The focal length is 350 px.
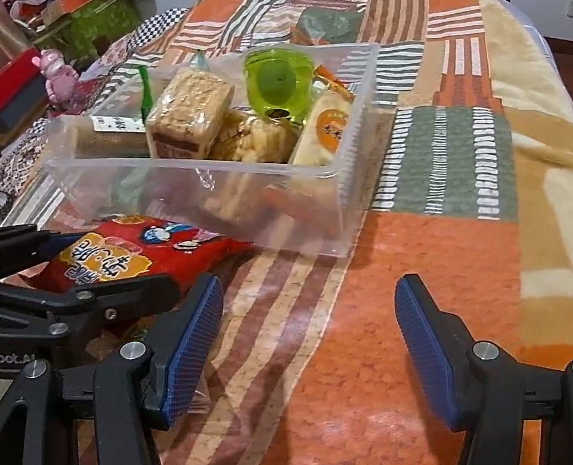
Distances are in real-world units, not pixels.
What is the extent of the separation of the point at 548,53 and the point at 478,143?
1.351ft

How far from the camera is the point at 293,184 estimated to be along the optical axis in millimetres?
172

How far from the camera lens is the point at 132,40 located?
101.8cm

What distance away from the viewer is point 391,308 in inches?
7.12

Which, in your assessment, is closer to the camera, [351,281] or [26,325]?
[26,325]

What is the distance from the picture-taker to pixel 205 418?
0.505 ft

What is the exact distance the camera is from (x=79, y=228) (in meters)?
0.309

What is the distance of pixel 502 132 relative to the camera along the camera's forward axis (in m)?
0.229

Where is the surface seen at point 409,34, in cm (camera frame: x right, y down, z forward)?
(20.4, -32.9, 49.9)

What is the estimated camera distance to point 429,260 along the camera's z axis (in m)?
0.194

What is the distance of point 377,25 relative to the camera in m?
0.542

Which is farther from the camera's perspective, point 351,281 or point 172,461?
point 351,281

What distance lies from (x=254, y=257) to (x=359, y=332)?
0.085 m

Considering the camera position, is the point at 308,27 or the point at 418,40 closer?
the point at 418,40

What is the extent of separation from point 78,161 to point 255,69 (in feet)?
0.487

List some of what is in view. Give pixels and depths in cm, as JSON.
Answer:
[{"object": "bag", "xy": [118, 257], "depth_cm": 17.8}]

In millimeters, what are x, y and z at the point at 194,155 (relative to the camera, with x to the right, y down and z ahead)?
(-57, -46, 208)

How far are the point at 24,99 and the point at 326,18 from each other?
1.059 meters
